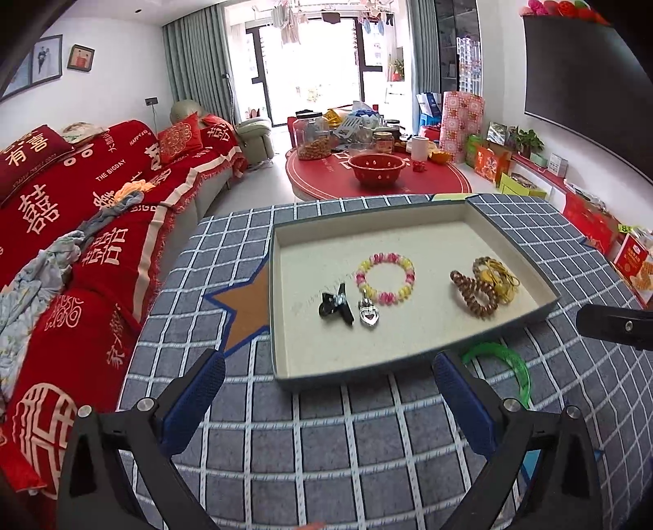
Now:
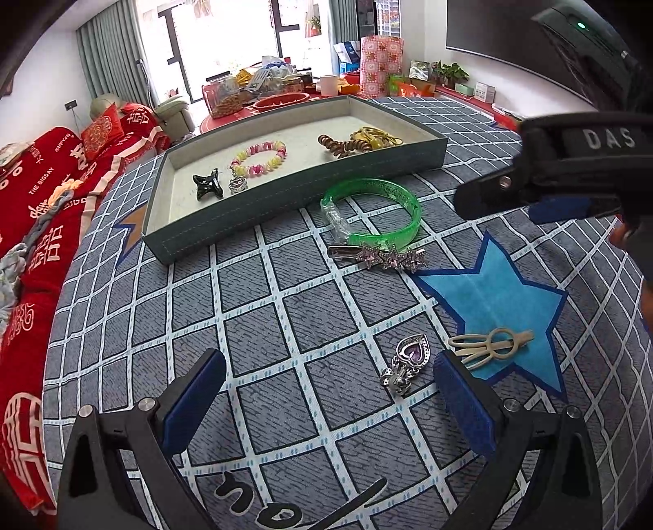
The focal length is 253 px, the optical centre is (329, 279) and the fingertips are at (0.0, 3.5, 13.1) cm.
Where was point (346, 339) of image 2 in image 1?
[455, 498]
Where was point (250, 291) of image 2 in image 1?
[386, 451]
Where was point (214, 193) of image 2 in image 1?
[341, 315]
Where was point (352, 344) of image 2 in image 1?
[458, 501]
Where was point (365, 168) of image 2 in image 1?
[495, 330]
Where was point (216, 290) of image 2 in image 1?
[352, 443]
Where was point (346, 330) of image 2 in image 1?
[457, 491]
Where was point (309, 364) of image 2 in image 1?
[427, 515]
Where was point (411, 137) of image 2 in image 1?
[528, 280]
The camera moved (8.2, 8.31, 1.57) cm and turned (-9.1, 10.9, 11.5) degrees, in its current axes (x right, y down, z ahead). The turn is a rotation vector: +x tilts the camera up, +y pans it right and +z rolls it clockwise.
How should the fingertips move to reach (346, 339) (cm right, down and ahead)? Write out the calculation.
In image 1: (455, 498)
Lens distortion: too large to triangulate
Depth ≈ 13.1 cm
Right of the camera = (x - centre x) × depth / focal length = (346 - 329) × 13.1 / 253 = 0.9 cm
Down from the camera = (y - centre y) × depth / focal length = (339 - 279) × 13.1 / 253 = 3.1 cm
From the fingertips = (right, down, depth) - fingertips = (0.9, 3.1, 13.1) - (0.0, 3.5, 13.1) = (0.9, -0.4, 0.0) cm
Between the fingers? yes
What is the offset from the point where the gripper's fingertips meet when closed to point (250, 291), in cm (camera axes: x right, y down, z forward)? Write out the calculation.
In image 1: (386, 451)
Lens distortion: too large to triangulate
Depth ≈ 15.5 cm
Right of the camera ≈ -5.0 cm
Down from the camera ≈ 0.8 cm
From the fingertips = (right, down, depth) - fingertips = (-5.0, 0.8, 15.5) - (0.0, 3.5, 13.1) = (-5.0, -2.7, 2.4) cm
Between the fingers? no
